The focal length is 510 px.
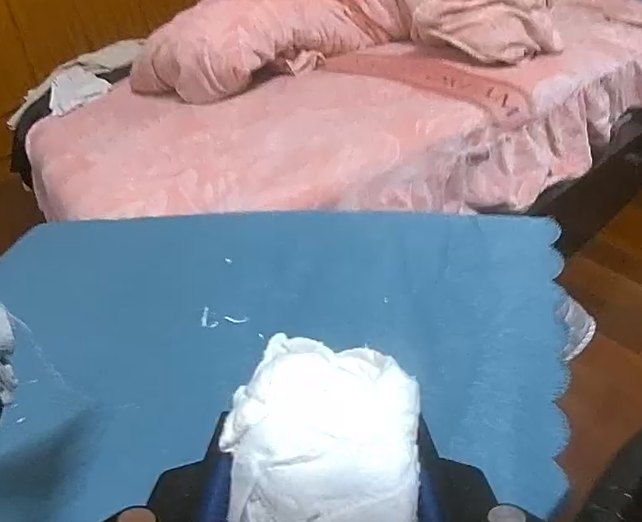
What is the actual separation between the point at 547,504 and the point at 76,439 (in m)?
0.278

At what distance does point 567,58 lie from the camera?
0.953 meters

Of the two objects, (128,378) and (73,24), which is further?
(73,24)

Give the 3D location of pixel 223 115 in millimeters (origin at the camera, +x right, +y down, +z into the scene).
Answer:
(-181, -272, 904)

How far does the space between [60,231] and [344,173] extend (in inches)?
14.40

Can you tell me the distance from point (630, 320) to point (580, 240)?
0.247 meters

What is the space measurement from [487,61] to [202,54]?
0.560 m

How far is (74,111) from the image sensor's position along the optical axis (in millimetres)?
1328

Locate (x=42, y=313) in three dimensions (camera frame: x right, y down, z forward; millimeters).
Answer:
(-254, 44, 409)

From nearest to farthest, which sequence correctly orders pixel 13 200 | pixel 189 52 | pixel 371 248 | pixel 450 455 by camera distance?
pixel 450 455 < pixel 371 248 < pixel 189 52 < pixel 13 200

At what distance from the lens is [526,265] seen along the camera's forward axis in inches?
13.49

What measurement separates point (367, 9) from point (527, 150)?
1.840 feet

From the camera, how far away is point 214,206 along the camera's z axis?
0.616 m

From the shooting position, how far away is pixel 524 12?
0.895m

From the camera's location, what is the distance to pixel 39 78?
2.541 meters

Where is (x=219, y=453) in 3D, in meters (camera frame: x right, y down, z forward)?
(-0.021, 0.040, 0.098)

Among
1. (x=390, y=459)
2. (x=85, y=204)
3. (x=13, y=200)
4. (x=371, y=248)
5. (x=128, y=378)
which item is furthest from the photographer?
(x=13, y=200)

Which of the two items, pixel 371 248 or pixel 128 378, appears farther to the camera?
pixel 371 248

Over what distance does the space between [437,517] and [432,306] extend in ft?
0.831

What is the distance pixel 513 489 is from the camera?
8.30 inches

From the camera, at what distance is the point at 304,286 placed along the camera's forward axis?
36.6 cm

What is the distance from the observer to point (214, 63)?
929 millimetres

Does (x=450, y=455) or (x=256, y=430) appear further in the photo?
(x=450, y=455)
